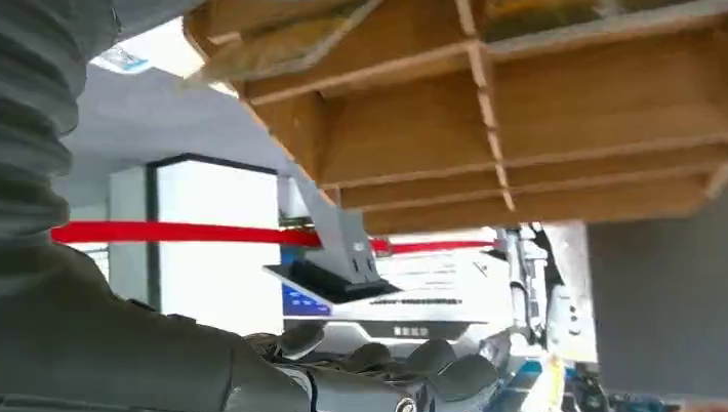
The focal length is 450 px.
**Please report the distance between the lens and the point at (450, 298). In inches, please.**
314.5

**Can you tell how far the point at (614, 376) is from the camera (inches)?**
10.9

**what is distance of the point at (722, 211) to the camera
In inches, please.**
10.8

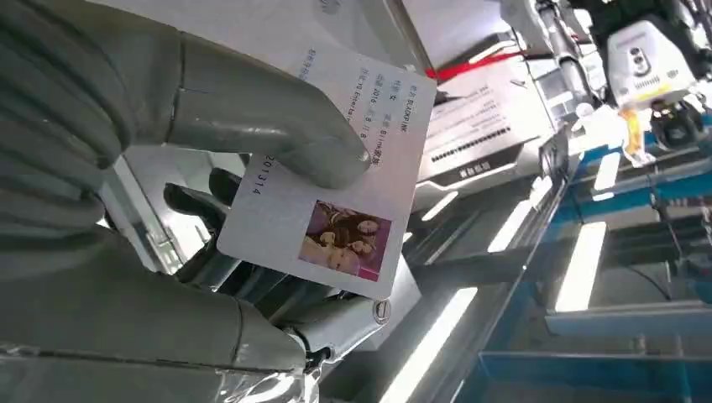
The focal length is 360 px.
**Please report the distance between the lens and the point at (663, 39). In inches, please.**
59.5

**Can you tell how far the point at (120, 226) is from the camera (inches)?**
103.6

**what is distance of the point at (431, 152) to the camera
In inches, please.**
333.9

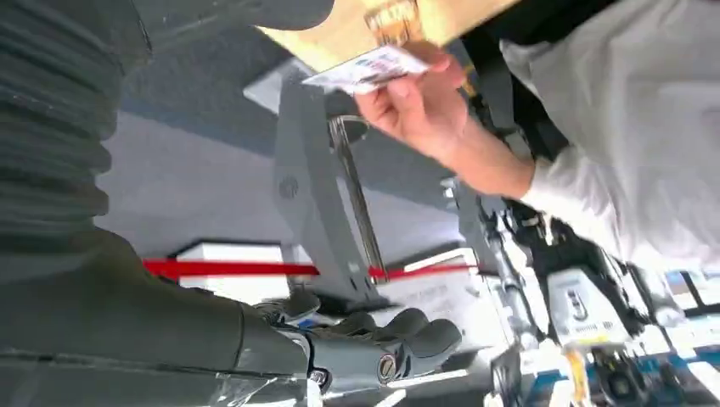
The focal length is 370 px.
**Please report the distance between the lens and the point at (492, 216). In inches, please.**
80.3

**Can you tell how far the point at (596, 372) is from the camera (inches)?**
67.2

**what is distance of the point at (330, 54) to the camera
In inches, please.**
16.9

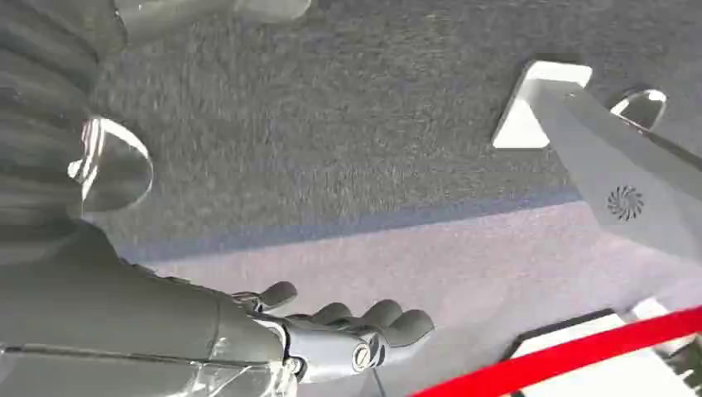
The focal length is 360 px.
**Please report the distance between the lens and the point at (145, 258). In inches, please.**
41.1

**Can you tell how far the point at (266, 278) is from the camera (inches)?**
49.3

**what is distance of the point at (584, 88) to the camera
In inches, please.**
43.8

